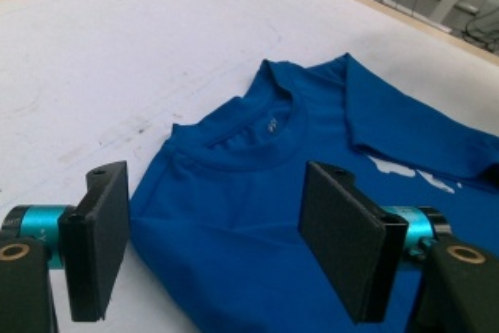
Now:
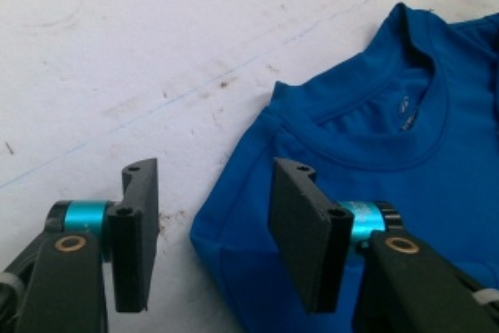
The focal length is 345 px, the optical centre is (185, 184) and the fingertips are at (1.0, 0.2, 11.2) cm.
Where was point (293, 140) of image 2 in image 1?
[186, 158]
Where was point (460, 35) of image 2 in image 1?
[315, 74]
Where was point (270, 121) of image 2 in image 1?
[167, 148]
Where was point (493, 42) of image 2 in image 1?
[342, 74]
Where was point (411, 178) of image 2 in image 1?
[276, 172]
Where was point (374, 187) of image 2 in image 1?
[249, 182]
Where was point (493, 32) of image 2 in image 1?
[340, 68]
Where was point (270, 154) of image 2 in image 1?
[172, 169]
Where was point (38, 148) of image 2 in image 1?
[17, 185]
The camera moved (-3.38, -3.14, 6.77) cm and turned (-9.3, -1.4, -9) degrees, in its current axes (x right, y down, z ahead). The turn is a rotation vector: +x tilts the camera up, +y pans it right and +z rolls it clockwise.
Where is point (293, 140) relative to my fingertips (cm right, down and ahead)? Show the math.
Same point in image 1: (186, 158)
Lens distortion: small
Without the rotation = (186, 158) rotated by (9.3, 1.4, 9) degrees = (203, 102)
Parallax in x = 203 − 293 = -90 px
Pixels from centre = 203 − 185 = 18 px
Depth = (focal length × move right − pixels from centre × move ahead) ÷ parallax = (345 × (-3.38) − 18 × 6.77) ÷ (-90) = (-1166.1 − 121.86) ÷ (-90) = -1287.96 ÷ (-90) = 14.3 cm
Right of the camera = (x − centre x) × depth ÷ focal length = (293 − 185) × 14.3 ÷ 345 = 4.5 cm
Down from the camera = (y − centre y) × depth ÷ focal length = (140 − 184) × 14.3 ÷ 345 = -1.8 cm
Offset = (right, down, depth) − fingertips = (4.5, -1.8, 14.3) − (1.0, 0.2, 11.2) = (3.5, -2.0, 3.1) cm
Would the fingertips close on that exact spot? no
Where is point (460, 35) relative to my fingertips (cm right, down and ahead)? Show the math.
Same point in image 1: (315, 74)
Lens distortion: small
Without the rotation = (315, 74) rotated by (9.3, 1.4, 9) degrees = (355, 32)
Parallax in x = 355 − 460 = -105 px
Pixels from centre = 355 − 185 = 170 px
Depth = (focal length × move right − pixels from centre × move ahead) ÷ parallax = (345 × (-3.38) − 170 × 6.77) ÷ (-105) = (-1166.1 − 1150.9) ÷ (-105) = -2317 ÷ (-105) = 22.1 cm
Right of the camera ≈ 17.8 cm
Down from the camera ≈ -9.6 cm
Offset = (right, down, depth) − fingertips = (17.8, -9.6, 22.1) − (1.0, 0.2, 11.2) = (16.8, -9.8, 10.9) cm
Would the fingertips close on that exact spot? no
